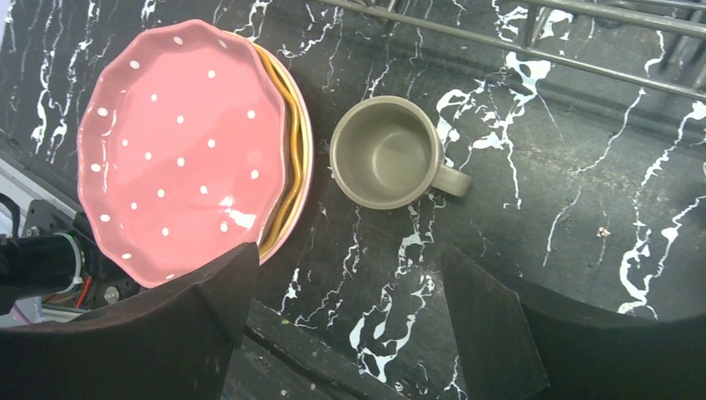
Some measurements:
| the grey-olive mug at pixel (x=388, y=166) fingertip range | 12.0 centimetres |
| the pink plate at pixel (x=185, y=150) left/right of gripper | left |
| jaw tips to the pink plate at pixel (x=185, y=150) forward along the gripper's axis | 12.8 centimetres |
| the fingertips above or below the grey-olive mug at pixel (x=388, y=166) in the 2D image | below |
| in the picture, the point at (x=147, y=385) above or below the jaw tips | below |
